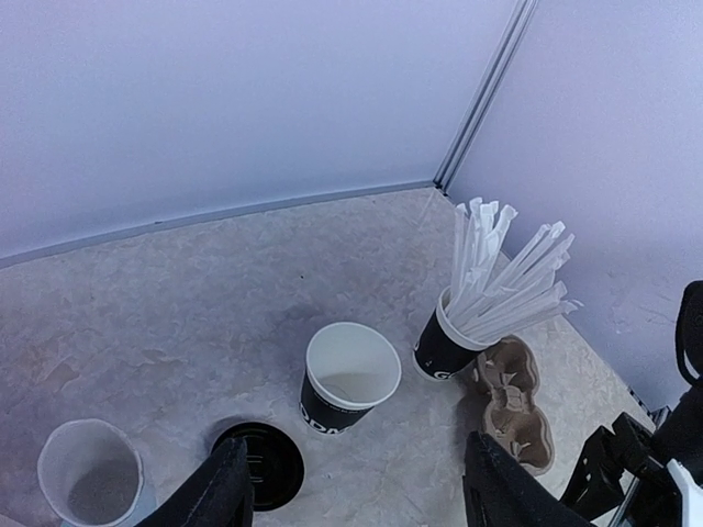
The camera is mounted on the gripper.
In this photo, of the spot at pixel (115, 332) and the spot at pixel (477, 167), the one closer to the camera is the spot at pixel (115, 332).
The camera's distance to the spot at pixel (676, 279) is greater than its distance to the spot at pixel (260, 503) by twenty-three centimetres.
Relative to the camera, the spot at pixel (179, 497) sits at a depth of six centimetres.
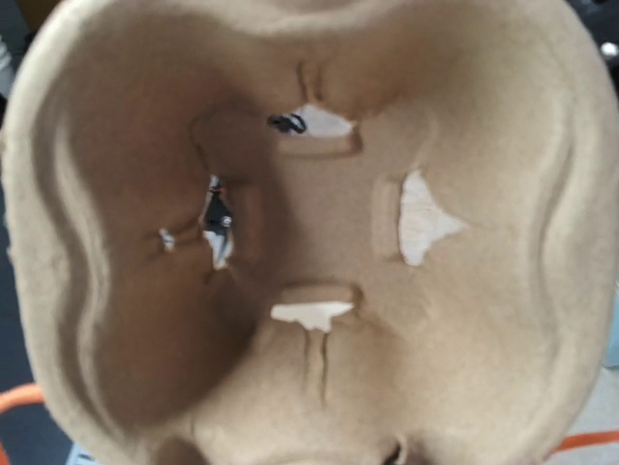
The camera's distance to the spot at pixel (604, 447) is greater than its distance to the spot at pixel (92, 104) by twenty-nine centimetres.
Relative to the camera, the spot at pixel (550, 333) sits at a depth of eight centimetres.
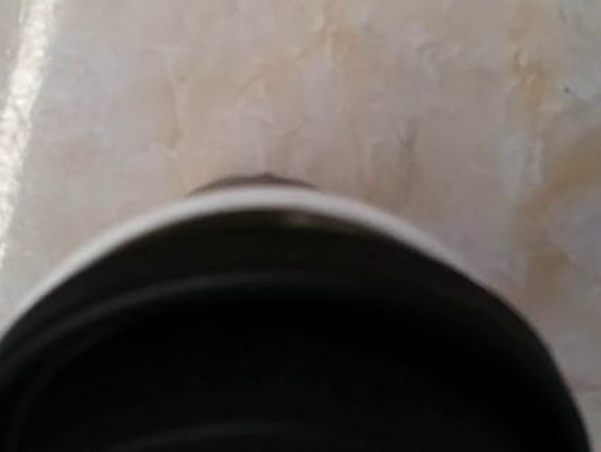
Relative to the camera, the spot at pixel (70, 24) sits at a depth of nineteen centimetres.
